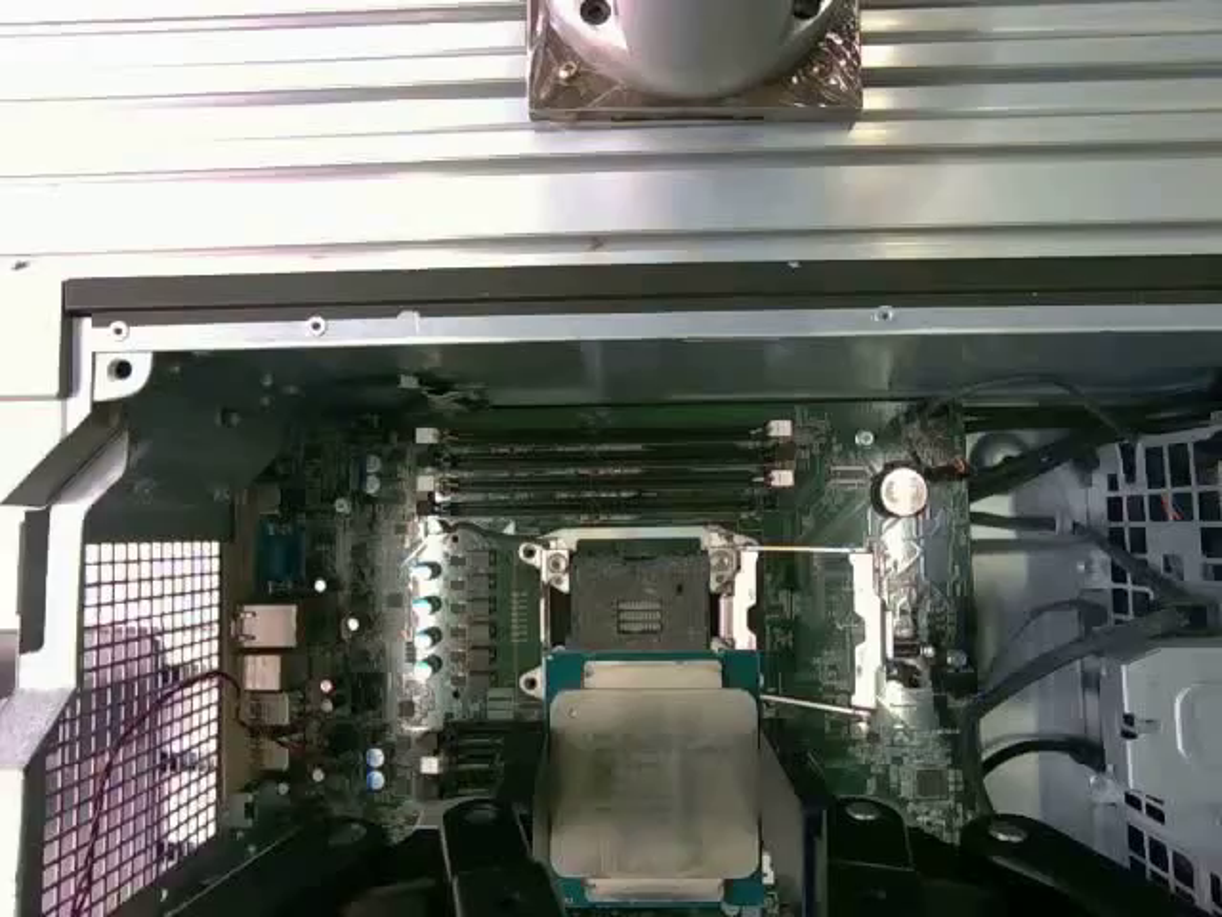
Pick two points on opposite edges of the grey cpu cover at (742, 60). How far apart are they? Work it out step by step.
True size ≈ 15.6 cm
Edge pixels: (529, 60), (860, 60)
Apparent size = 860 − 529 = 331 px
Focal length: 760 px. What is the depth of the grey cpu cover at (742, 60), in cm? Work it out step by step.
Depth = focal length × true size ÷ apparent size = 760 × 15.6 ÷ 331 = 35.8 cm
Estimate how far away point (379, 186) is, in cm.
36.7
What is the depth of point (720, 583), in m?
0.321
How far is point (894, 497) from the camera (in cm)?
32.2
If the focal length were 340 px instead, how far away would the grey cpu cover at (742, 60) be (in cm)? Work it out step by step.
Depth = focal length × true size ÷ apparent size = 340 × 15.6 ÷ 331 = 16.0 cm
